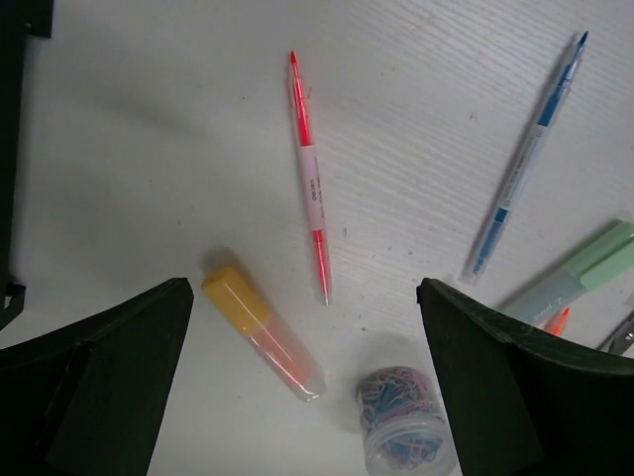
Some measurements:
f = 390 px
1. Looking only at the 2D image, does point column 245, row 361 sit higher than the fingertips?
no
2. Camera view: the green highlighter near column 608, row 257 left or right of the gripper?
right
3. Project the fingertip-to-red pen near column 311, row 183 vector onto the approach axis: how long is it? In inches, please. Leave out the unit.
3.2
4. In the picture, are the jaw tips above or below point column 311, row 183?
below
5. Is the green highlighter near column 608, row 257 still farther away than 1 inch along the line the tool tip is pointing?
yes
